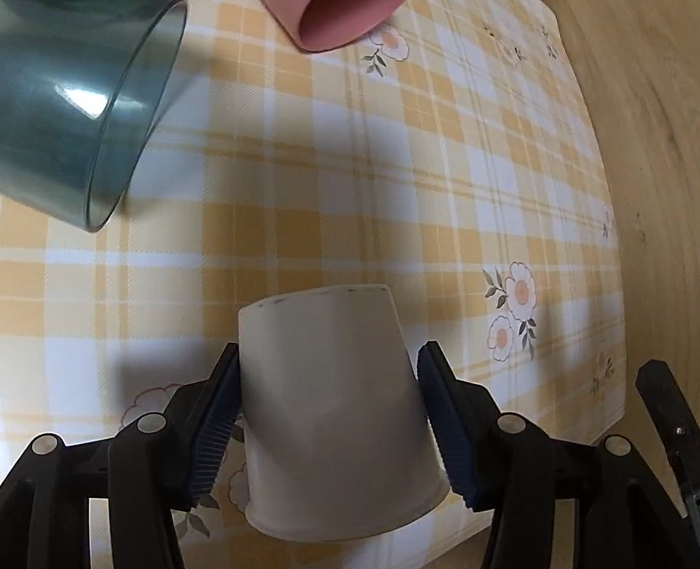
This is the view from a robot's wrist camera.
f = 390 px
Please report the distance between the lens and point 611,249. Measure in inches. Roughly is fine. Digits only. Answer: 14
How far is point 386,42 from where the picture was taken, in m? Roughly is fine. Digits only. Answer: 0.19
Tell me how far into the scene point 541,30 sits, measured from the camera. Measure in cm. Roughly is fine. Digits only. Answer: 37
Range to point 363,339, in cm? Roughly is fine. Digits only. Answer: 10
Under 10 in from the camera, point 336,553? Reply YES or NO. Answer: YES.
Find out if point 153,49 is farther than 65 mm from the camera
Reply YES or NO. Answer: YES.
